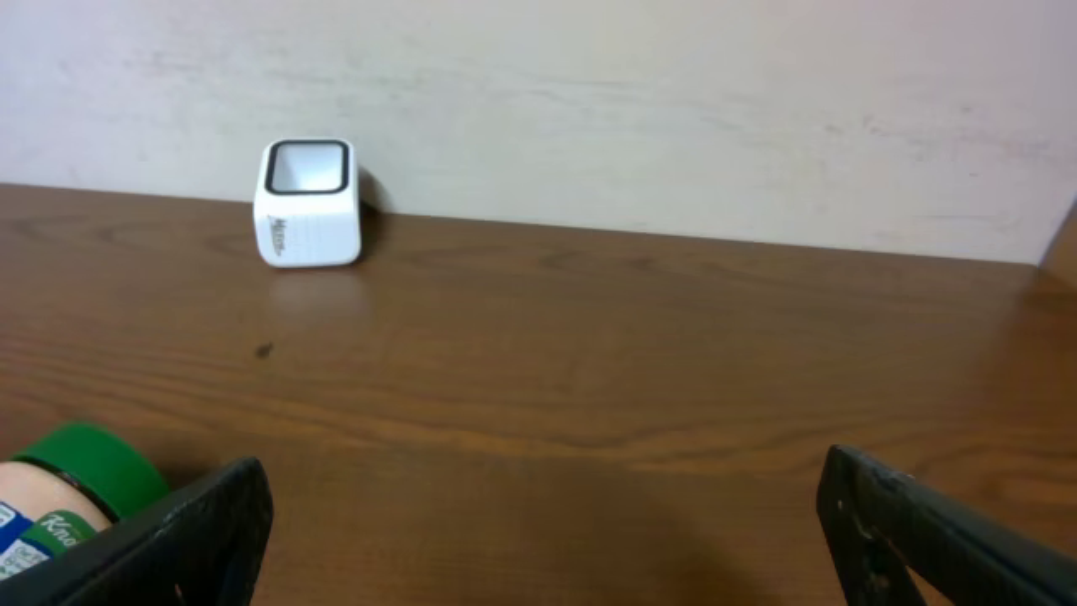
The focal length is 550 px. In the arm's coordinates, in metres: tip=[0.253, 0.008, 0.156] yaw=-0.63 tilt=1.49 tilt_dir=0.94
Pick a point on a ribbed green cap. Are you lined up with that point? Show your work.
Ribbed green cap: at (79, 448)
Where the gripper would land if it went straight down: below the image
Error right in the image ~ -0.183 m
Error up in the image ~ 0.098 m
Image right, in the arm's axes = (cos(yaw), sin(yaw)) = (cos(-0.63), sin(-0.63)) = (0.808, -0.589)
Image up, in the arm's axes = (-sin(yaw), cos(yaw)) = (0.589, 0.808)
Move = error right * image right + error up * image up = -0.183 * (0.808, -0.589) + 0.098 * (0.589, 0.808) = (-0.090, 0.187) m
Target = tip + move = (0.253, 0.008) + (-0.090, 0.187) = (0.163, 0.195) m
Distance to move = sqrt((-0.090)**2 + 0.187**2) = 0.208 m
Lined up (within 0.02 m)? 0.208 >= 0.02, so no
